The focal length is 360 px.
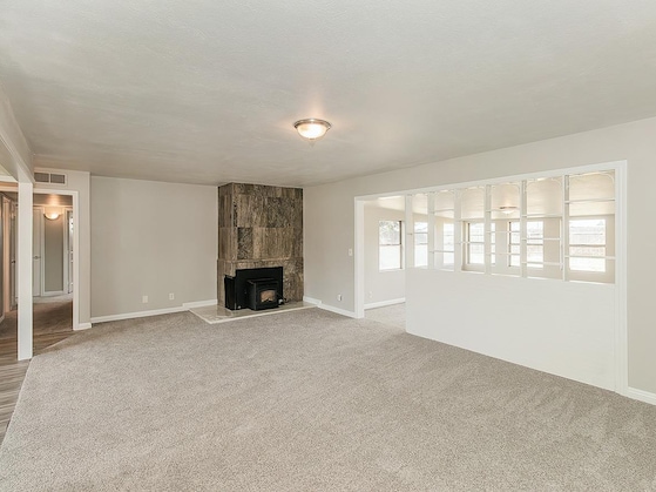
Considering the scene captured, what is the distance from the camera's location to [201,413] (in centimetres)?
308

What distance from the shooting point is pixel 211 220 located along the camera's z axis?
7552 millimetres

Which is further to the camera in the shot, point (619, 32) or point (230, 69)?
point (230, 69)

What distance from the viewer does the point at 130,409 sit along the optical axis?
3187mm

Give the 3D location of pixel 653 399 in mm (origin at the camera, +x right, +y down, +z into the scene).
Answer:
(2898, 1369, 3048)

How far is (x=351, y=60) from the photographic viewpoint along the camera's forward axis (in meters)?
2.10

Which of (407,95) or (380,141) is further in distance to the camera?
(380,141)

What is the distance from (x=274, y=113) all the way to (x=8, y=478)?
3.08 metres

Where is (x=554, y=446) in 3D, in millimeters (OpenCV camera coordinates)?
(1594, 1410, 2439)

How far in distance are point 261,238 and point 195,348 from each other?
292 cm

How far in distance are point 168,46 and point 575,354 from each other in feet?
14.5

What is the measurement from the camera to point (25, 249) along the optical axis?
15.5 ft

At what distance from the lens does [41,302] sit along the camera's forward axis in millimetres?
8404

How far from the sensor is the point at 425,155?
4.56m

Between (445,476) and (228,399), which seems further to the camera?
(228,399)

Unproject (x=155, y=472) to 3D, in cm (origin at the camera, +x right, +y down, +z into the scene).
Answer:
(-109, 143, 232)

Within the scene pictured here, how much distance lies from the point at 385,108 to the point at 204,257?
18.5ft

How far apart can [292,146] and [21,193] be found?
11.5 ft

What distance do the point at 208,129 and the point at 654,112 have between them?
3990mm

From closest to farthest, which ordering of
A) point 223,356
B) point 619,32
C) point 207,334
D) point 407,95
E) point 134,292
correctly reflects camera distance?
point 619,32 → point 407,95 → point 223,356 → point 207,334 → point 134,292

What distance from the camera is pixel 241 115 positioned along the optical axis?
124 inches

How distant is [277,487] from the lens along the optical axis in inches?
84.0

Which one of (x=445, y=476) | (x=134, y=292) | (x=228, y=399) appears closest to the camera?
(x=445, y=476)
